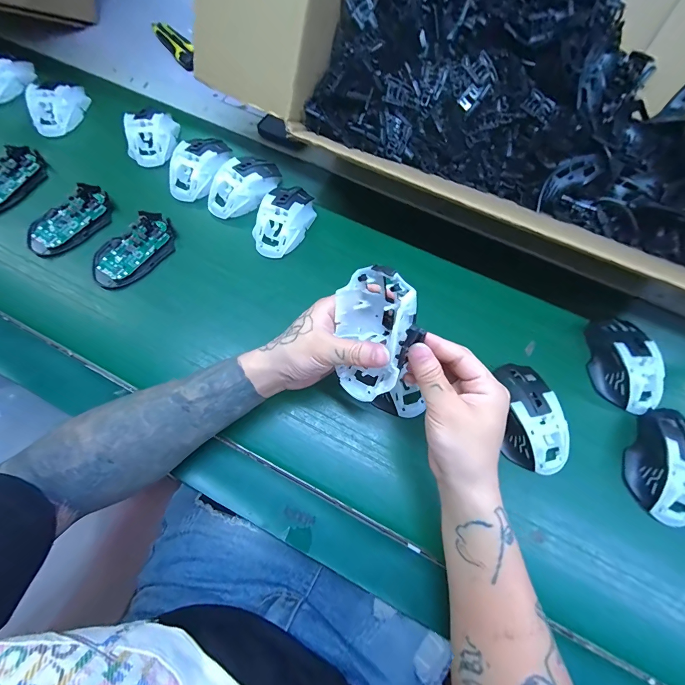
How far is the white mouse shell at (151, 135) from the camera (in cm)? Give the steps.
Edges: (151, 110), (151, 168)
Physical size: about 8.7 cm
Size in pixels = 168 - 110 = 58 px
Focal length: about 320 px
Distance from the camera = focal length * physical size / size in pixels = 320 * 8.7 / 58 = 48.0 cm
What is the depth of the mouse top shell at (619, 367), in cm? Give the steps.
Edges: (625, 320), (625, 411)
Physical size: about 10.7 cm
Size in pixels = 411 - 320 = 91 px
Distance from the camera = focal length * physical size / size in pixels = 320 * 10.7 / 91 = 37.6 cm
